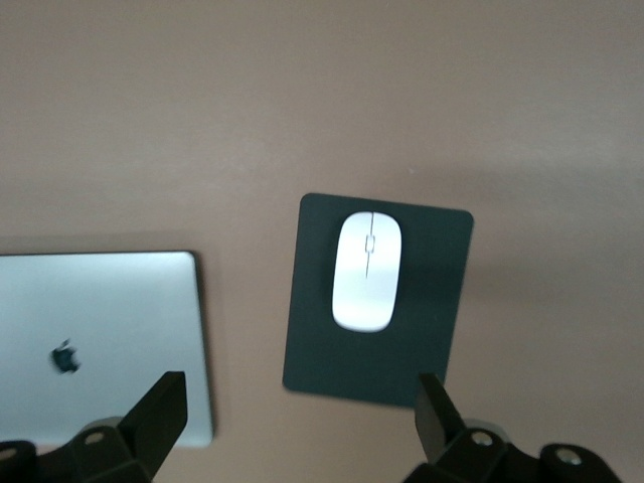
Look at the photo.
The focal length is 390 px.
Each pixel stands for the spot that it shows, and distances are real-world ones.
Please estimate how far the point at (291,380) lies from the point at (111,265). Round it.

Around 9 inches

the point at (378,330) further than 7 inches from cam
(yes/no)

Yes

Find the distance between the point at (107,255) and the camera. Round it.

Around 15 inches

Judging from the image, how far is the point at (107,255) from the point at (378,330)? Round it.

Around 11 inches

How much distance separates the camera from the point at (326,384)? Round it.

Around 16 inches

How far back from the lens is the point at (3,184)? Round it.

Around 15 inches

